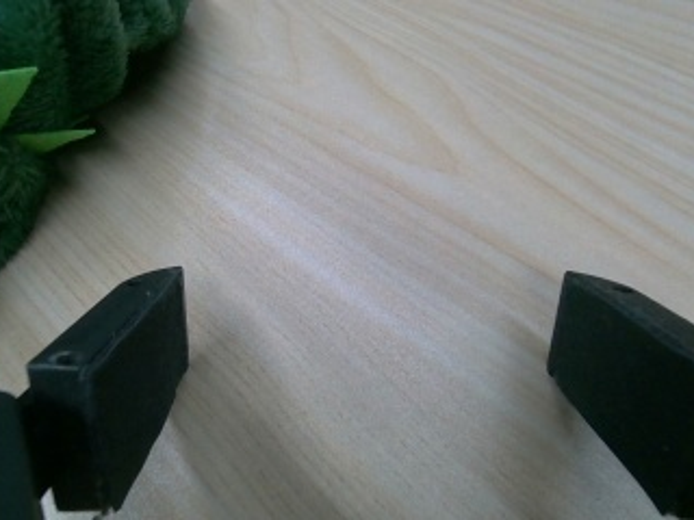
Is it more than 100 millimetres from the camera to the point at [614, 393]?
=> no
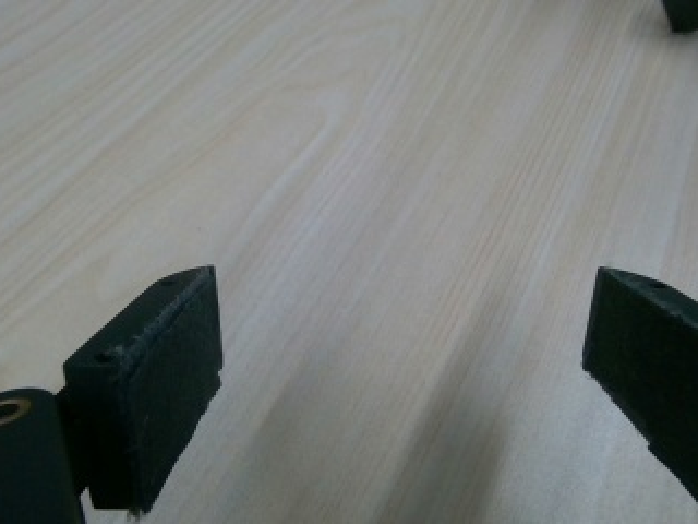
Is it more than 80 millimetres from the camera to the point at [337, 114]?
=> yes
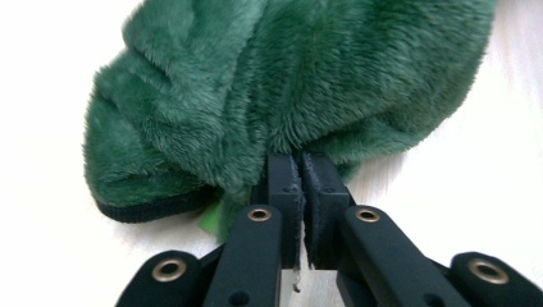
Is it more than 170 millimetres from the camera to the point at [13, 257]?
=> no
